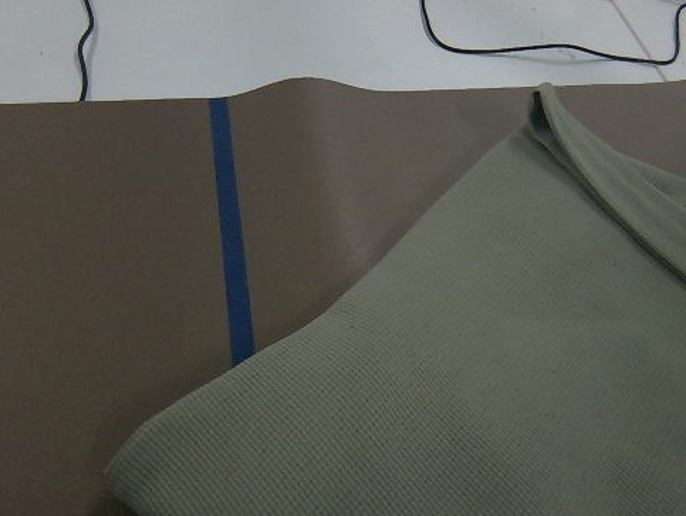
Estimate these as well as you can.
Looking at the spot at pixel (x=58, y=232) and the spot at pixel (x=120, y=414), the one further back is the spot at pixel (x=58, y=232).
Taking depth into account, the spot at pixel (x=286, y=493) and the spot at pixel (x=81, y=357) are 0.10 m apart.
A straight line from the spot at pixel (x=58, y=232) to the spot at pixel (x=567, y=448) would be 0.24 m long.
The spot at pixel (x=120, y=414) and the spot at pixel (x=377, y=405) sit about 0.10 m from each other.
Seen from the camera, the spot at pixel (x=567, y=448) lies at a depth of 0.27 m.
